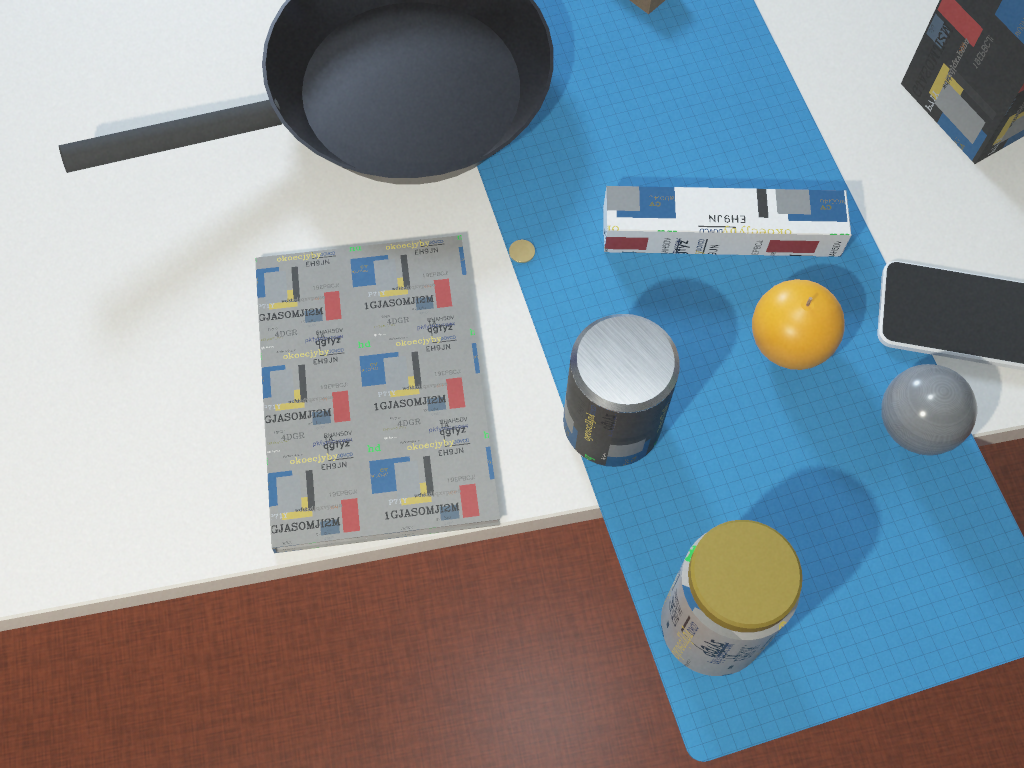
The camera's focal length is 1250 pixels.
distance camera to the coin @ (x=522, y=251) ... 99.9 centimetres
spatial distance the pan @ (x=378, y=88) to pixel (x=377, y=566) ... 66.3 centimetres
depth reading for the pan @ (x=378, y=88) ... 106.2 centimetres
d_depth(pixel (x=928, y=463), the jar @ (x=731, y=597)) ... 18.1 centimetres
d(pixel (x=434, y=254), the jar @ (x=731, y=597)) ... 38.3 centimetres
the coin @ (x=522, y=251) / the can @ (x=619, y=389) distance ... 21.1 centimetres
